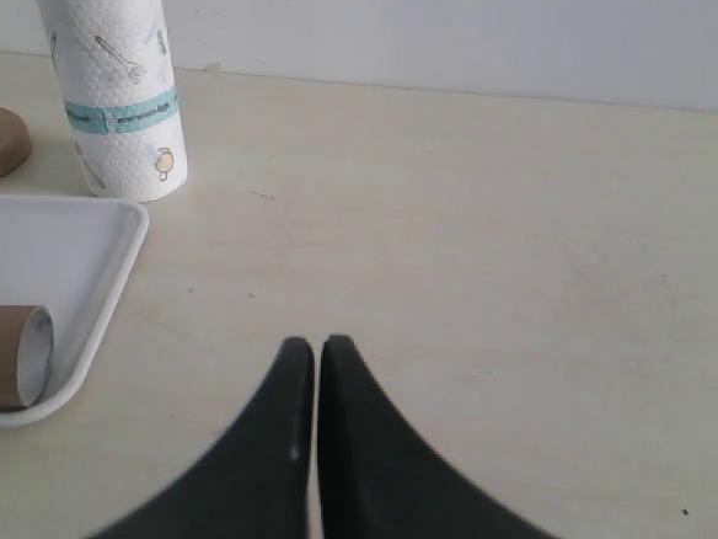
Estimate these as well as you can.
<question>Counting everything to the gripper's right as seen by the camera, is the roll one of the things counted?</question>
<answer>no</answer>
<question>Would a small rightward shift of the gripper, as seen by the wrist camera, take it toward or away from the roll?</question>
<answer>away from</answer>
